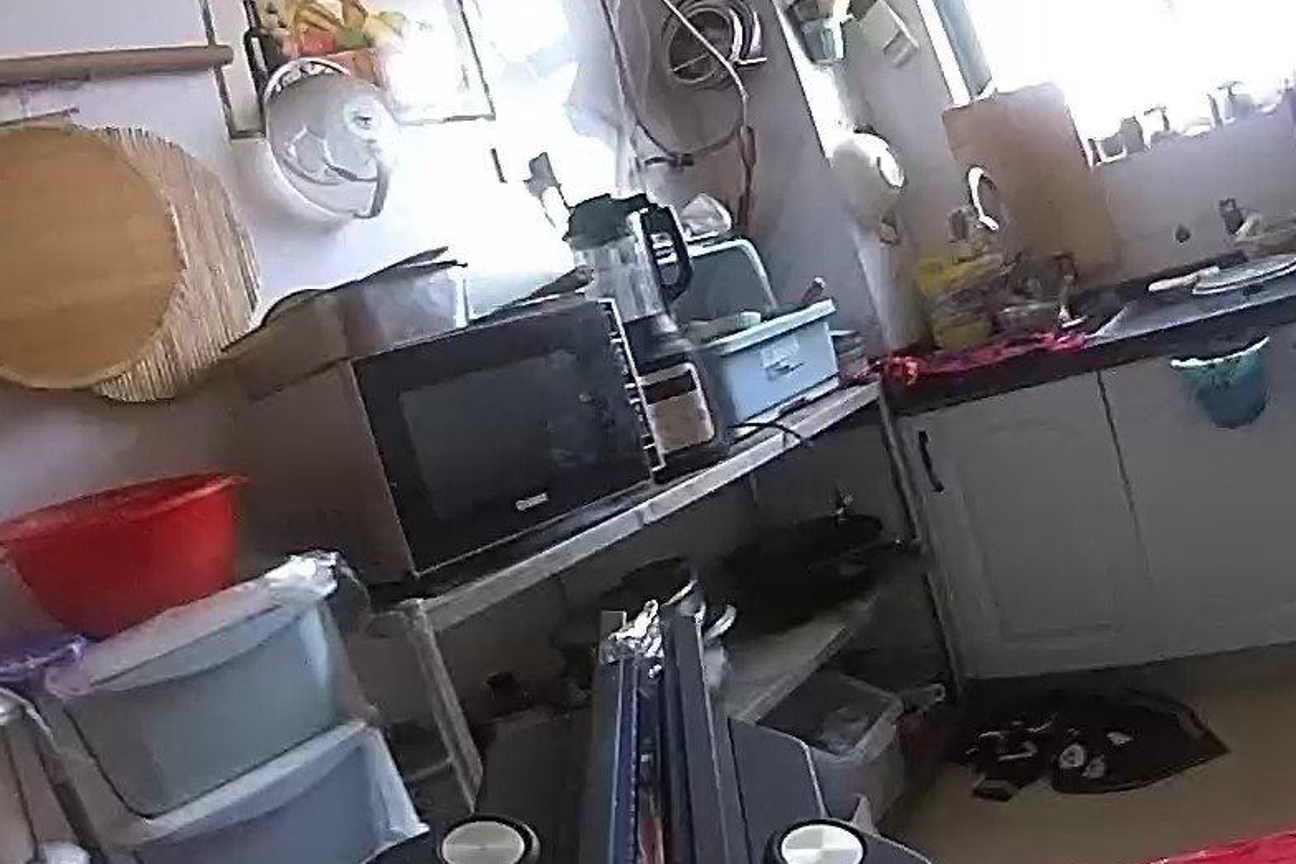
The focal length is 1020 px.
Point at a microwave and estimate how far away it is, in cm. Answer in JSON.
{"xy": [420, 455], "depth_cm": 114.1}
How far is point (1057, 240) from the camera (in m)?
2.158
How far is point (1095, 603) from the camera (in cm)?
180.5
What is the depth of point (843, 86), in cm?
236.9
